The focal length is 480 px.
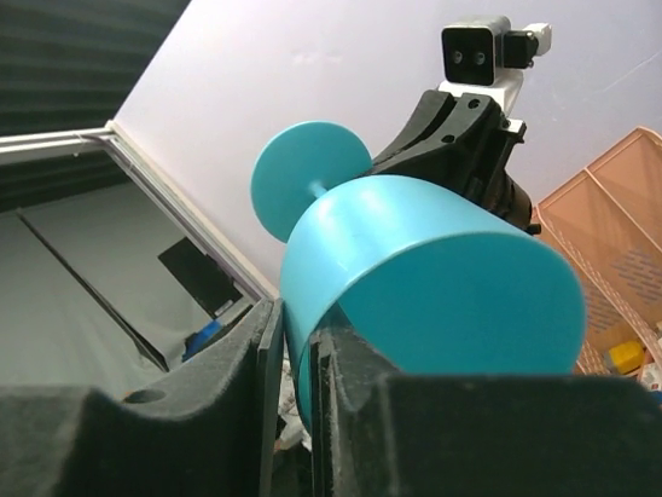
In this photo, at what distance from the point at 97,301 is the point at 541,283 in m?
3.744

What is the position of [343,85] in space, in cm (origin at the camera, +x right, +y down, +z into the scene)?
(2.2, -28.1, 82.0)

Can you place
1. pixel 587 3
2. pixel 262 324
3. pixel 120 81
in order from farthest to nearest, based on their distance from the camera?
pixel 120 81
pixel 587 3
pixel 262 324

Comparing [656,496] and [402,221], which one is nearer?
[656,496]

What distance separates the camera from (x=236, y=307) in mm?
1157

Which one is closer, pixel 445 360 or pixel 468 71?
pixel 445 360

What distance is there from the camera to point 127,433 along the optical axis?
37 mm

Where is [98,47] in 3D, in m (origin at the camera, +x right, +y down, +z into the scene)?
(-1.479, -1.275, 2.967)

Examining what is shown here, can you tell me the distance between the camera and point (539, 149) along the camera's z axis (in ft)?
2.474

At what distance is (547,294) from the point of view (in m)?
0.136

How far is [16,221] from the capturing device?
3500 mm

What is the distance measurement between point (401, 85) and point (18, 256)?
11.266 feet

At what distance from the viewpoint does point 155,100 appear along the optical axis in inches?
37.28

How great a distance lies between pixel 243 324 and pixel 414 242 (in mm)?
45

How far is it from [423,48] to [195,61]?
1.404 ft

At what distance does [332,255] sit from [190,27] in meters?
0.897

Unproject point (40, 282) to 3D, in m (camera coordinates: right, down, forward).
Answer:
(-2.034, 0.237, 3.251)

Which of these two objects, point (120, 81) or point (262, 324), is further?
point (120, 81)

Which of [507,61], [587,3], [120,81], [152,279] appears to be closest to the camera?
[507,61]

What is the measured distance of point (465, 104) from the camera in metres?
0.312

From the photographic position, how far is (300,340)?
0.122 meters

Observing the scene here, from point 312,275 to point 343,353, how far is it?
0.041m

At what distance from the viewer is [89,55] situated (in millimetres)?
2954
